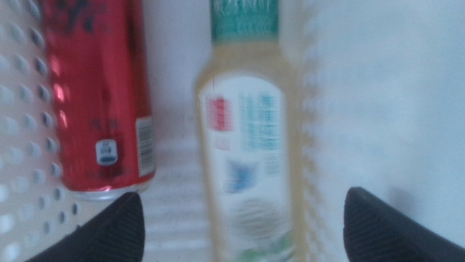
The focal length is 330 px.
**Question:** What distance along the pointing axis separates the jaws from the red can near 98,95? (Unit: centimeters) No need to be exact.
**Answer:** 7 cm

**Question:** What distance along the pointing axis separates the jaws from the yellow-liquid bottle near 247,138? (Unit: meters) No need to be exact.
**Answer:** 0.05 m

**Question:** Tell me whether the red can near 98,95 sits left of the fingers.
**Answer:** Yes

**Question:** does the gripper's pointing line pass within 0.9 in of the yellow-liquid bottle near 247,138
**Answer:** Yes

